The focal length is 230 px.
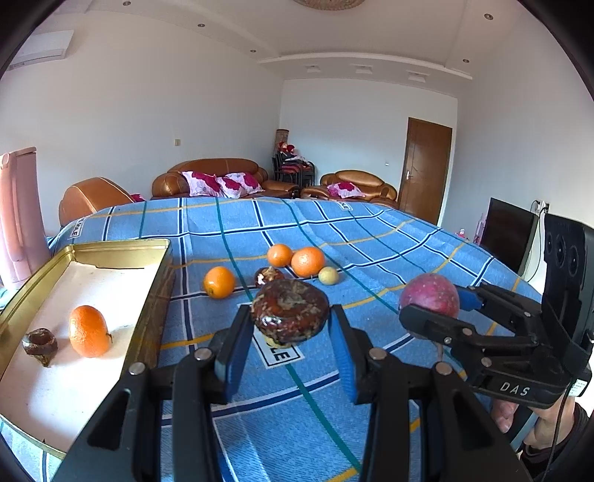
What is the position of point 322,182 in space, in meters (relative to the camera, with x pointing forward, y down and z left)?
(3.923, -1.289, -0.575)

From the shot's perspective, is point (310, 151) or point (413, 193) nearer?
point (413, 193)

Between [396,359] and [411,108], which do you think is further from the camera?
[411,108]

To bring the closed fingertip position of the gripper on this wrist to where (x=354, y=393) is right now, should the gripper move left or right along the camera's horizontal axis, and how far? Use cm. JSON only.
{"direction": "right", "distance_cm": 2.2}

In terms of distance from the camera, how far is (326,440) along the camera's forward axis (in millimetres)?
115

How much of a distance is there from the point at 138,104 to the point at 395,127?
13.397 ft

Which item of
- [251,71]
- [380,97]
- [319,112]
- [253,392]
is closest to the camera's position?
[253,392]

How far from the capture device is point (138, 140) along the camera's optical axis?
190.6 centimetres

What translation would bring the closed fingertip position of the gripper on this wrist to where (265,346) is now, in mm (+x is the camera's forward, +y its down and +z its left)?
(67, 52, 23)

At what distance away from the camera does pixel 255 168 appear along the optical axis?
3.496 metres

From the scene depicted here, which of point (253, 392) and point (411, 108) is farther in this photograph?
point (411, 108)

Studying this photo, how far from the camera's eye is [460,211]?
3166 millimetres

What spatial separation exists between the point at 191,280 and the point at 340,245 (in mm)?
279

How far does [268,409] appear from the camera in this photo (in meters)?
0.136

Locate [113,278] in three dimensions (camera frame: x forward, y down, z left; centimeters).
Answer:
(24.6, 3.5, 24.9)

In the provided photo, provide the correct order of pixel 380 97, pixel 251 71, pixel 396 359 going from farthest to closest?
pixel 380 97
pixel 251 71
pixel 396 359

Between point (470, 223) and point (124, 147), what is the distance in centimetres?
502.3

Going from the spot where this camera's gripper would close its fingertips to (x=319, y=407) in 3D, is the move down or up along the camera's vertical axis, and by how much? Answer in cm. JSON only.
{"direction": "down", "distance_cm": 8.1}

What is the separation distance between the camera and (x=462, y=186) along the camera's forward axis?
3061mm

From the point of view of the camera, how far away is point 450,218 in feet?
11.306

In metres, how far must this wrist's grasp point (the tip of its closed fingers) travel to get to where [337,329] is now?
0.039

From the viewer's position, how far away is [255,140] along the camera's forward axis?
12.259 feet

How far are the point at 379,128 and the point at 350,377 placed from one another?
4512 mm

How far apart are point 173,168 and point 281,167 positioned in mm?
2052

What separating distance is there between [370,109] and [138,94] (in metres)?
3.818

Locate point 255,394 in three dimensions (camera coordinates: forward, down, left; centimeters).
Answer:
(14.8, 10.7, 2.6)

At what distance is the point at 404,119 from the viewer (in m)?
3.287
